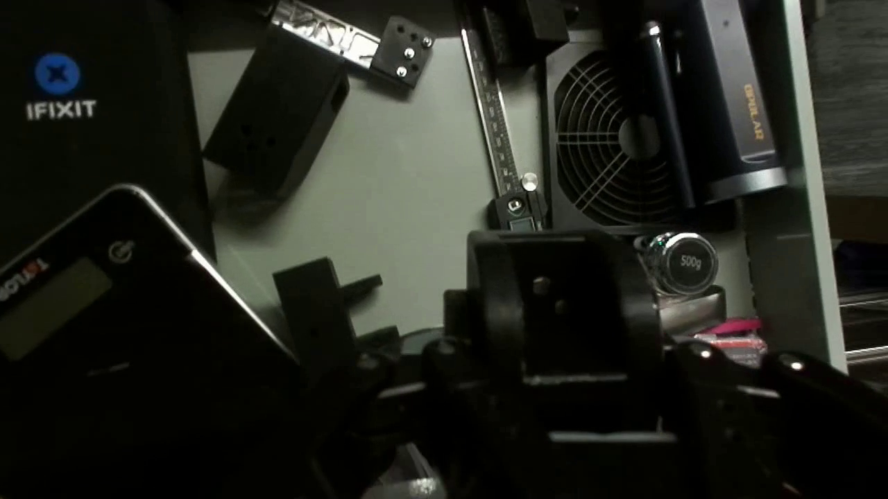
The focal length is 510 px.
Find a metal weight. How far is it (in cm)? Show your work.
Position in the image: (687, 265)
Endpoints: (673, 232), (685, 295)
Size in pixels = √((685 - 673)² + (295 - 232)²) = 64 px
Physical size ≈ 3.5 cm
Depth = focal length × physical size / size in pixels = 510 × 3.5 / 64 = 27.9 cm
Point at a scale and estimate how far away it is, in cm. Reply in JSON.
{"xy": [139, 339], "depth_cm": 26.7}
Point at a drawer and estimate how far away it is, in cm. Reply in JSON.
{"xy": [399, 180], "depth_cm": 32.2}
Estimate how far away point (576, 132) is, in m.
0.327
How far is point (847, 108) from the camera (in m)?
1.240
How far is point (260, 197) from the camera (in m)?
0.312
